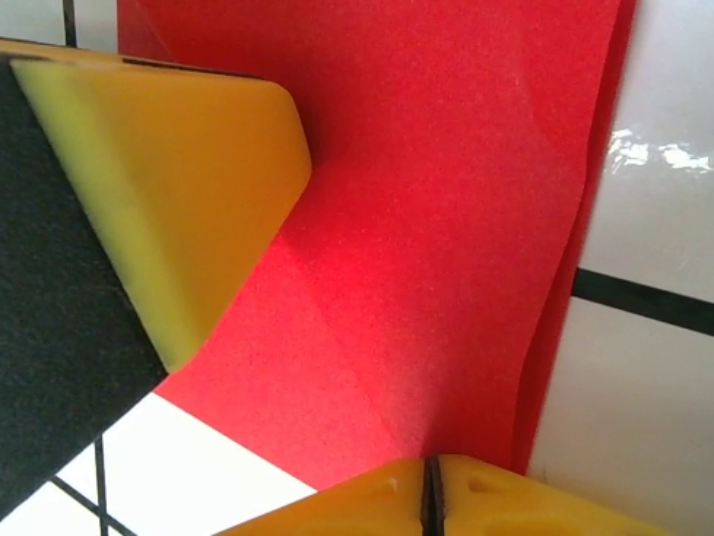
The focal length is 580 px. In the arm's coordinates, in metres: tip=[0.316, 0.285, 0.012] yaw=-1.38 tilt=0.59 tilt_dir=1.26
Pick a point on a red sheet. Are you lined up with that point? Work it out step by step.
Red sheet: pixel (390, 332)
Spot straight below the gripper: (440, 480)
Error right in the image ≈ -0.007 m
Error up in the image ≈ 0.025 m
Image right, in the arm's axes = (cos(yaw), sin(yaw)) = (cos(-1.38), sin(-1.38)) = (0.190, -0.982)
Image up, in the arm's axes = (-sin(yaw), cos(yaw)) = (0.982, 0.190)
Move = error right × image right + error up × image up = -0.007 × (0.190, -0.982) + 0.025 × (0.982, 0.190) = (0.023, 0.012) m
Target = tip + move = (0.316, 0.285) + (0.023, 0.012) = (0.339, 0.297) m
Length of the move = √(0.023² + 0.012²) = 0.026 m
Lined up (within 0.02 m)? 0.026 ≥ 0.02, so no
